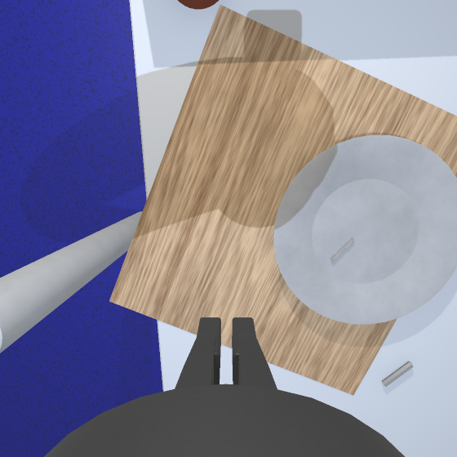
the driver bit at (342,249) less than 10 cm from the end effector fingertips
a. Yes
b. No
b. No
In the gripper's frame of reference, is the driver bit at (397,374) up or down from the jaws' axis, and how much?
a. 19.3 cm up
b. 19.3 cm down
b. 19.3 cm down
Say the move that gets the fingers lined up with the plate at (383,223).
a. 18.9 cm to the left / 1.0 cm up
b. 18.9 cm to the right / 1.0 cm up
b. 18.9 cm to the right / 1.0 cm up
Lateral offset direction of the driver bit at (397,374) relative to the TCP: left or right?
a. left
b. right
b. right
